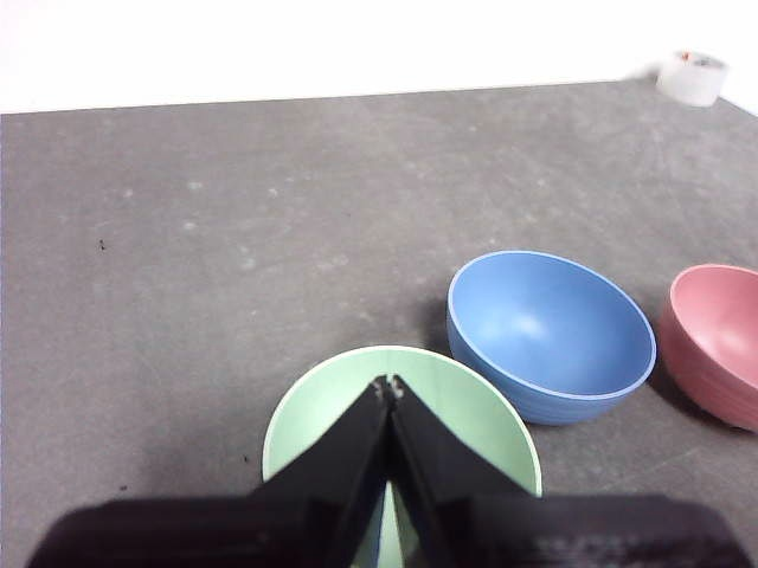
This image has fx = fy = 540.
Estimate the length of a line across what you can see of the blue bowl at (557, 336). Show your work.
Actual size ≈ 15.1 cm
Opposite edges: (469, 263), (622, 398)
Size in the image = √((622 - 469)² + (398 - 263)²) = 204 px
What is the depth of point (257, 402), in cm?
39.6
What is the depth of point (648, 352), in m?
0.379
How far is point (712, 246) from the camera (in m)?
0.628
